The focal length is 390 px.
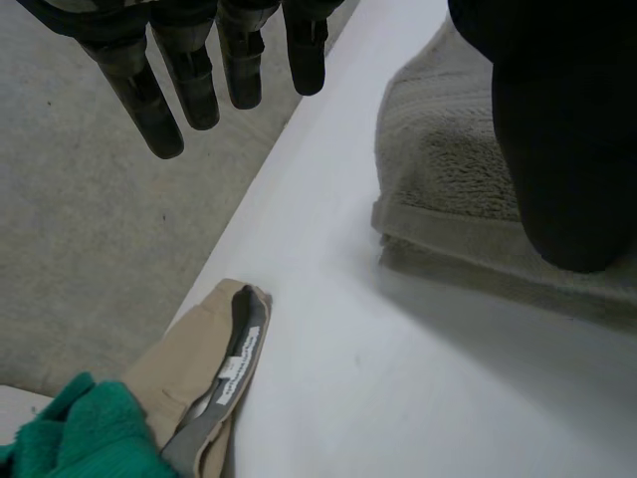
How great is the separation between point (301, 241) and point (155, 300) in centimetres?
42.8

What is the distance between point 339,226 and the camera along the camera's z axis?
0.327m

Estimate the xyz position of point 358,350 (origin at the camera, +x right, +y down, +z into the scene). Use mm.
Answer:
(23, 64, 233)

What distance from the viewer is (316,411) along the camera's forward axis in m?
0.239

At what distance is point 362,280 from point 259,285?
0.588ft

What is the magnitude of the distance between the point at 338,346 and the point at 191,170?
1.662 feet

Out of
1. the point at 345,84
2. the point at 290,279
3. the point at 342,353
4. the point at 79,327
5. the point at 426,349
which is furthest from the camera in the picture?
the point at 79,327

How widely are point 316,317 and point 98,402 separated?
0.783 ft

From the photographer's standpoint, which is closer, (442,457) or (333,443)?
(442,457)

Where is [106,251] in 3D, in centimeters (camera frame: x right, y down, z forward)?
(-35.2, 1.5, 64.4)

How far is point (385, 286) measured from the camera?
0.789 feet

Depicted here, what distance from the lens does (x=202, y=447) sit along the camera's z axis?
11.05 inches

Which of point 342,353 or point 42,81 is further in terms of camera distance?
point 42,81

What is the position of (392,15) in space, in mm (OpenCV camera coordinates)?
(90, -279, 477)

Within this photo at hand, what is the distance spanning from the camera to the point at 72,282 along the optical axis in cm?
63.6

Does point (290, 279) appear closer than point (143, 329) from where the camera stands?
Yes

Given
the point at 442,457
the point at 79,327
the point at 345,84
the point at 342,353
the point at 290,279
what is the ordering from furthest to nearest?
1. the point at 79,327
2. the point at 345,84
3. the point at 290,279
4. the point at 342,353
5. the point at 442,457

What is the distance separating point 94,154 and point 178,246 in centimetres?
19.4

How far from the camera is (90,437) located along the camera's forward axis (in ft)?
0.997

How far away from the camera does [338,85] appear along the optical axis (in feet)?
1.746

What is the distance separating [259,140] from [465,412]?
609 mm

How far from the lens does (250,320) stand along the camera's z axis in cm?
36.7

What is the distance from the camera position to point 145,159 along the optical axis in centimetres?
63.3
